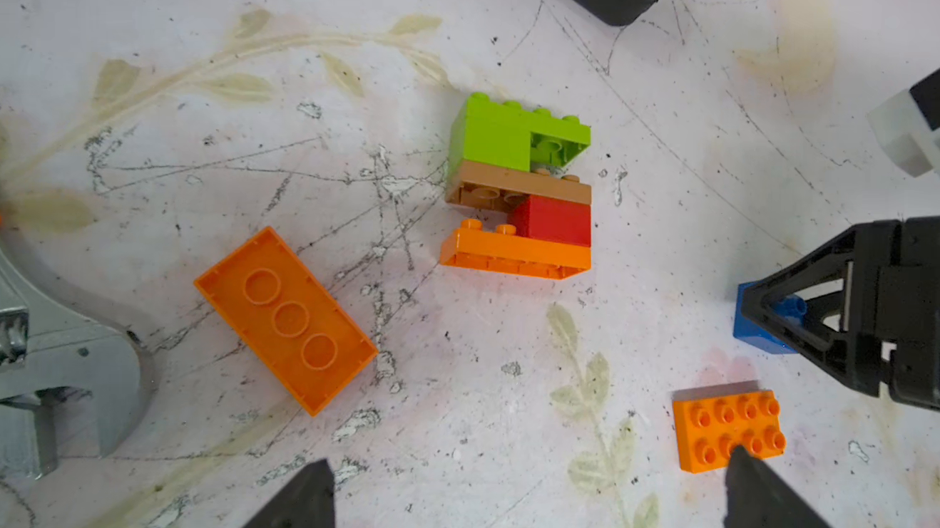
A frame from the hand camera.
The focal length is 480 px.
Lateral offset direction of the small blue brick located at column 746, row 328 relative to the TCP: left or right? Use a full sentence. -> The side of the gripper that the small blue brick located at column 746, row 328 is on is the right.
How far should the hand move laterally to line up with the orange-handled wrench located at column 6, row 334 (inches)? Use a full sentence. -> To be in line with the orange-handled wrench located at column 6, row 334, the fingertips should slide 6.6 inches to the left.
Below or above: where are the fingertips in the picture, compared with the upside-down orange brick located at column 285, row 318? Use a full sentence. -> In the picture, the fingertips are below the upside-down orange brick located at column 285, row 318.
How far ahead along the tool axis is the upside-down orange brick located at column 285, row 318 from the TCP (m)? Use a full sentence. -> The approach-axis offset between the TCP and the upside-down orange brick located at column 285, row 318 is 0.086 meters.
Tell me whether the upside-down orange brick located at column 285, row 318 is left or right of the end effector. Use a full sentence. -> To reach the upside-down orange brick located at column 285, row 318, the hand has to go left.
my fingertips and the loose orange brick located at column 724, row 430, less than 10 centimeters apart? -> No.
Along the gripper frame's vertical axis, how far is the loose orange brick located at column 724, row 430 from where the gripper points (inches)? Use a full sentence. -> The up/down offset of the loose orange brick located at column 724, row 430 from the tool axis, in the end effector's frame, is 4.6 inches down.
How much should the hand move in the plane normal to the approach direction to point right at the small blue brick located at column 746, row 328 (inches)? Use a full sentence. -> The in-plane displacement from the gripper axis to the small blue brick located at column 746, row 328 amounts to 4.8 inches to the right and 3.5 inches down.
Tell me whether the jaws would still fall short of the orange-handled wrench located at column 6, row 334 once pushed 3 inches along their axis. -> No.
